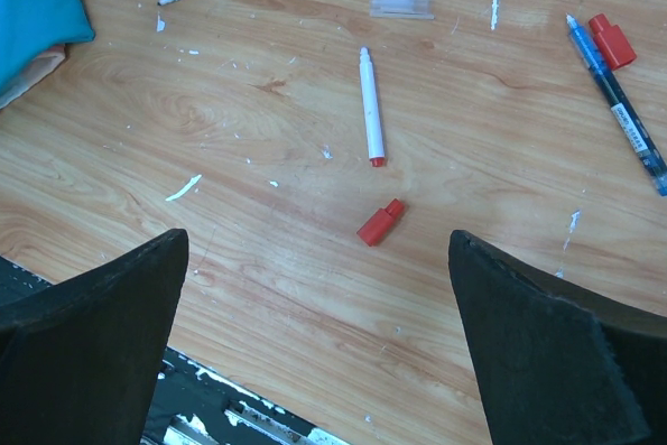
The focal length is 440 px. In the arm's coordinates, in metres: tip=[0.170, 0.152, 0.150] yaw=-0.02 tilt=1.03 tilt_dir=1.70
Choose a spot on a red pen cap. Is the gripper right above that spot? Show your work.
Red pen cap: pixel (372, 232)
Spot straight below the gripper: (361, 241)
Gap right in the image: about 0.008 m
Gap up in the image: about 0.006 m
Image right, in the arm's axes = (cos(yaw), sin(yaw)) = (cos(-0.02), sin(-0.02)) = (1.000, -0.020)
Image up, in the arm's axes = (-sin(yaw), cos(yaw)) = (0.020, 1.000)
Move = gap right * image right + gap up * image up = 0.008 * (1.000, -0.020) + 0.006 * (0.020, 1.000) = (0.008, 0.006) m
New position = tip + move = (0.170, 0.152) + (0.008, 0.006) = (0.178, 0.158) m
Length of the move = sqrt(0.008^2 + 0.006^2) = 0.010 m
Lined up (within 0.02 m)? 0.010 < 0.02, so yes
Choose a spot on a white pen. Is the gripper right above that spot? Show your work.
White pen: pixel (374, 140)
Spot straight below the gripper: (361, 241)
Gap right in the image: about 0.010 m
Gap up in the image: about 0.065 m
Image right, in the arm's axes = (cos(yaw), sin(yaw)) = (cos(-0.02), sin(-0.02)) = (1.000, -0.020)
Image up, in the arm's axes = (-sin(yaw), cos(yaw)) = (0.020, 1.000)
Move = gap right * image right + gap up * image up = 0.010 * (1.000, -0.020) + 0.065 * (0.020, 1.000) = (0.011, 0.065) m
New position = tip + move = (0.170, 0.152) + (0.011, 0.065) = (0.181, 0.217) m
Length of the move = sqrt(0.011^2 + 0.065^2) = 0.066 m
Lined up (within 0.02 m)? 0.066 >= 0.02, so no
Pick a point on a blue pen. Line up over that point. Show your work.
Blue pen: pixel (621, 107)
Spot straight below the gripper: (361, 241)
Gap right in the image: about 0.153 m
Gap up in the image: about 0.077 m
Image right, in the arm's axes = (cos(yaw), sin(yaw)) = (cos(-0.02), sin(-0.02)) = (1.000, -0.020)
Image up, in the arm's axes = (-sin(yaw), cos(yaw)) = (0.020, 1.000)
Move = gap right * image right + gap up * image up = 0.153 * (1.000, -0.020) + 0.077 * (0.020, 1.000) = (0.155, 0.074) m
New position = tip + move = (0.170, 0.152) + (0.155, 0.074) = (0.325, 0.226) m
Length of the move = sqrt(0.155^2 + 0.074^2) = 0.172 m
Already lined up (within 0.02 m)? 0.172 >= 0.02, so no
